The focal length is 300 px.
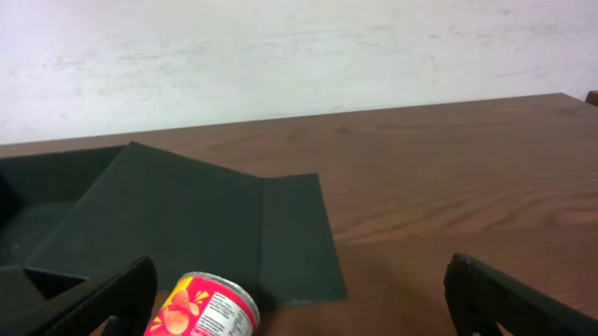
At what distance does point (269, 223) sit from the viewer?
0.35 m

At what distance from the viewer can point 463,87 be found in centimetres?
60.4

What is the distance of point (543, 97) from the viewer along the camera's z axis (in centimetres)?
59.6

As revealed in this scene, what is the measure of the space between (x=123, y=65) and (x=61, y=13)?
0.388ft

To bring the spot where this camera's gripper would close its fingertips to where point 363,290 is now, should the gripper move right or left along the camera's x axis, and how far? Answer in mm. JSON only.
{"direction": "right", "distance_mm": 61}

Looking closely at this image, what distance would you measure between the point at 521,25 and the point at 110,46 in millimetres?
747

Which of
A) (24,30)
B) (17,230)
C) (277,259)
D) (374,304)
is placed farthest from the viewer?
(24,30)

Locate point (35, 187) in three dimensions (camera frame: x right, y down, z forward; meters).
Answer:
(-0.351, 0.027, 0.403)

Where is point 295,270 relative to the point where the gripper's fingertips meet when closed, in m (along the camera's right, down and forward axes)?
(0.000, 0.066, 0.199)

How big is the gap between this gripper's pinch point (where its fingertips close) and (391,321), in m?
0.19

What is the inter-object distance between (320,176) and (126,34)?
16.85 inches

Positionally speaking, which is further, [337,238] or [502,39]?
[502,39]

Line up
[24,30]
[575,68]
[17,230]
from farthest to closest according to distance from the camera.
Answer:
1. [575,68]
2. [24,30]
3. [17,230]

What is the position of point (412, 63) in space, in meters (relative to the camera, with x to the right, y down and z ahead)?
(0.222, -0.197, 0.577)

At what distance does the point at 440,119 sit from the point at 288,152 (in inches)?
11.30

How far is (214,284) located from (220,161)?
0.977 feet

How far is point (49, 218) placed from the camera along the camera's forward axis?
0.39 metres

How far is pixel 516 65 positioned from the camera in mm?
585

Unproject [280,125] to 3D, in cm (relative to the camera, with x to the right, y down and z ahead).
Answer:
(-3.0, -7.9, 58.0)

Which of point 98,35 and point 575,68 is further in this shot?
point 575,68

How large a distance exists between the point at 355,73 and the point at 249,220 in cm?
37.4

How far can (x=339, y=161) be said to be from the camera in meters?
0.46

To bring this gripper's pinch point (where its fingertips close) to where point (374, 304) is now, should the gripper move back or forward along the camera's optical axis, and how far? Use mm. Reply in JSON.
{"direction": "forward", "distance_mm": 163}

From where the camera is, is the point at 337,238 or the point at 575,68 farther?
the point at 575,68

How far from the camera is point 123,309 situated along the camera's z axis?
80mm

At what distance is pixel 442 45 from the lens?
1.844 feet

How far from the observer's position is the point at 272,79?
581 millimetres
